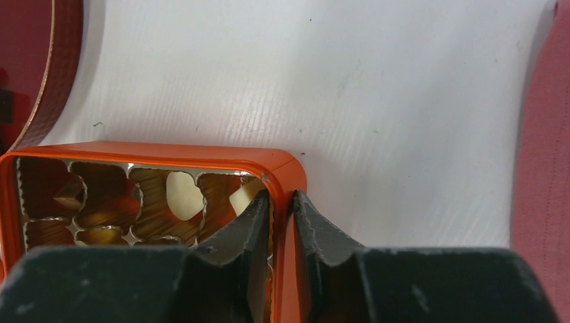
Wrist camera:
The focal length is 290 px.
How much left-right adjustment before the fingers are lined up with the red plate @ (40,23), in millimetres?
Answer:
About 181 mm to the left, I think.
Give the horizontal offset in the image from the fingertips to the orange box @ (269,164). [millimetres]
Answer:
Roughly 5 mm to the left.
With 200 mm more along my pointing direction, would I still be short of the red plate? Return a boolean.
Answer:
false
